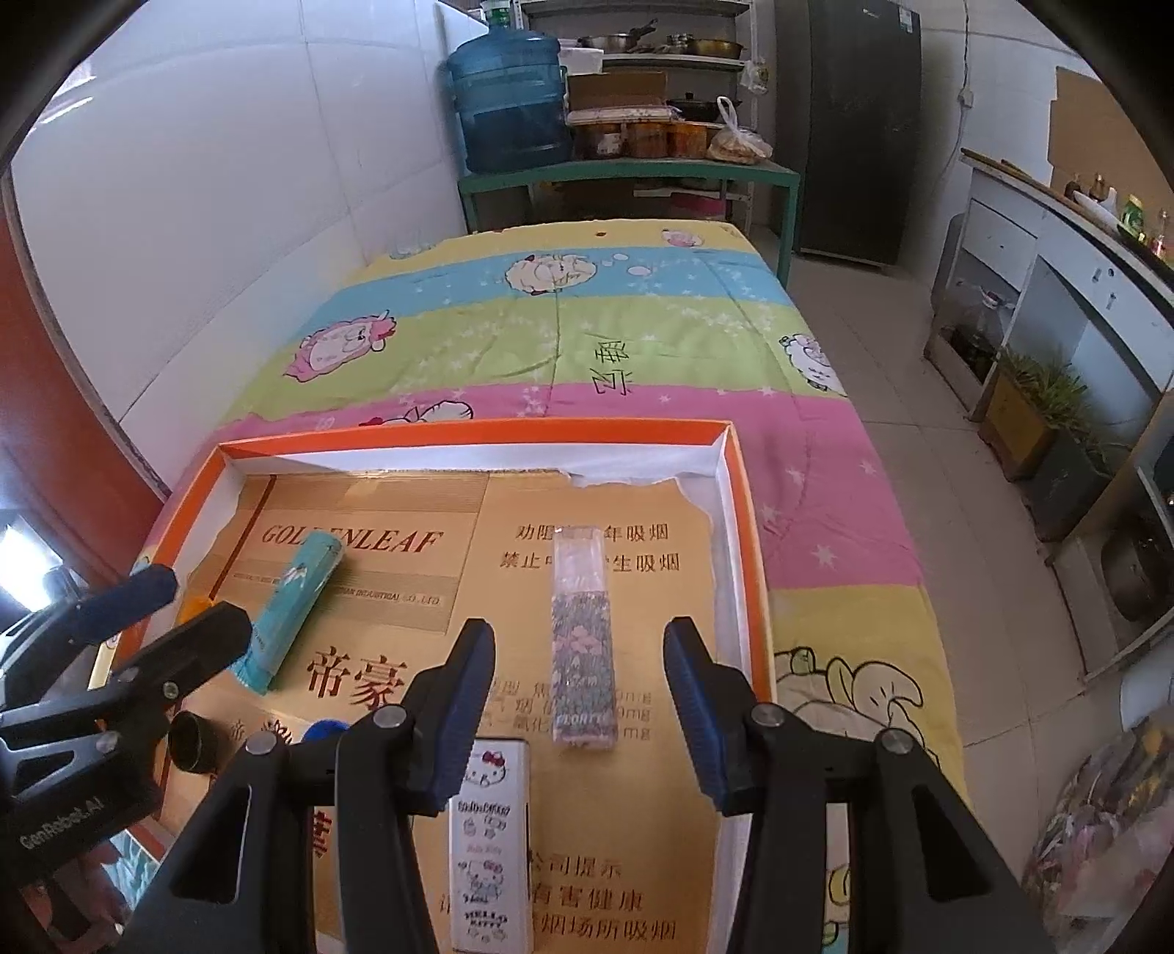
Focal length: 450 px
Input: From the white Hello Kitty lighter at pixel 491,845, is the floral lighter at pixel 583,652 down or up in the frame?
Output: up
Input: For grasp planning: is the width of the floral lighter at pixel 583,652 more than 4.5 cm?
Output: no
